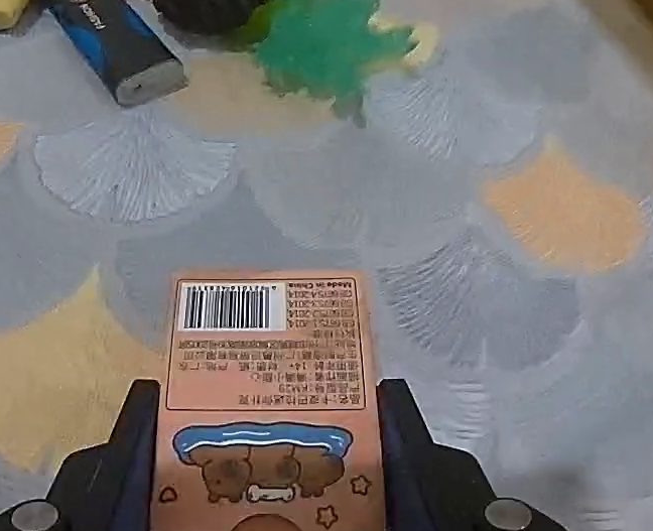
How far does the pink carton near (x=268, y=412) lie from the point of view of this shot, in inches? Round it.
Around 4 in
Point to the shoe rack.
No shoe rack visible
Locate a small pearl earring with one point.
Not visible
